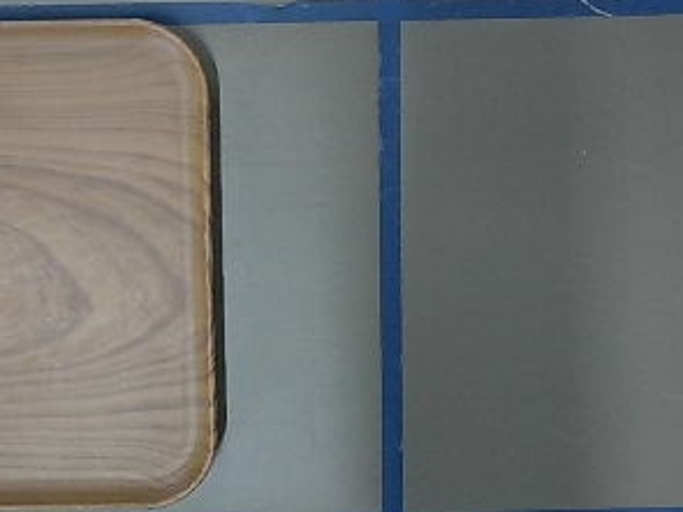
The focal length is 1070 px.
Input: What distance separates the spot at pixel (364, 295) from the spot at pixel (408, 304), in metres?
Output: 0.021
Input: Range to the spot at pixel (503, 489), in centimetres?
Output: 52.1
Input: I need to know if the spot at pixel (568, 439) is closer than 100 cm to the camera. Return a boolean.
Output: true
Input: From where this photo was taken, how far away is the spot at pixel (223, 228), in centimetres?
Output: 49.3
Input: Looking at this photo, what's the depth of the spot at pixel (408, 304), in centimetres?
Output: 50.3
